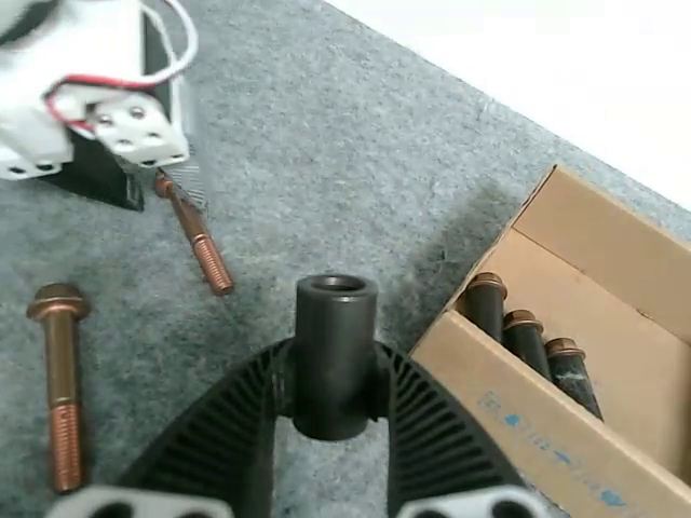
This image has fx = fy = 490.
Measured from the camera, the closer of the cardboard box and the dark sleeve is the dark sleeve.
The 3D distance between the cardboard box at (x=561, y=426) and the dark sleeve at (x=336, y=325) comes to 4 inches.
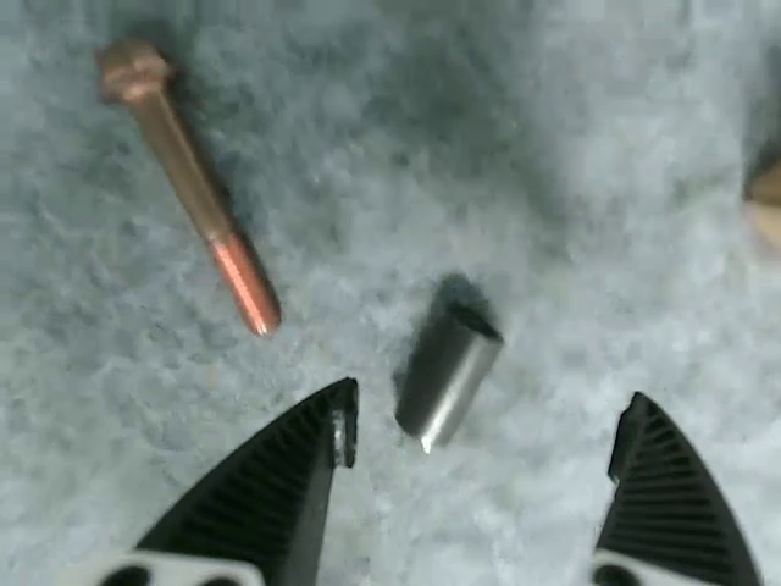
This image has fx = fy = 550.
The 3D distance between the sleeve at (x=448, y=372) and the bolt at (x=189, y=183) comes to 3 inches.
